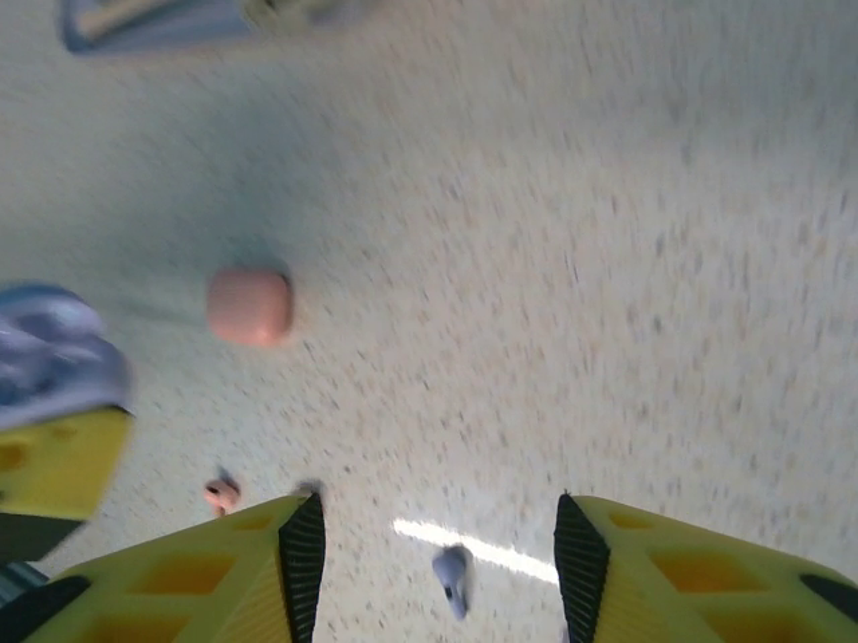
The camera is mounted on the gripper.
In the pointing direction, the distance still to close between the jaws and the closed pink charging case at (251, 306) is 20.6 cm.
The TCP must translate sideways to align with the closed pink charging case at (251, 306), by 10.5 cm left.
